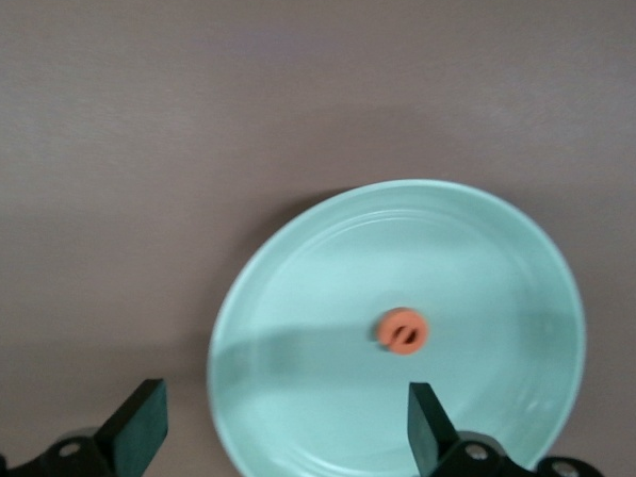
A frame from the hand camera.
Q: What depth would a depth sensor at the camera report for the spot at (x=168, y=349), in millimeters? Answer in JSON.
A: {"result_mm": 222}
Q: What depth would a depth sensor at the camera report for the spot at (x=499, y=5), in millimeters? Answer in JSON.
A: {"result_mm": 212}
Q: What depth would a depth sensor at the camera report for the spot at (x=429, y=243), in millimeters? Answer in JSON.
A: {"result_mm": 221}
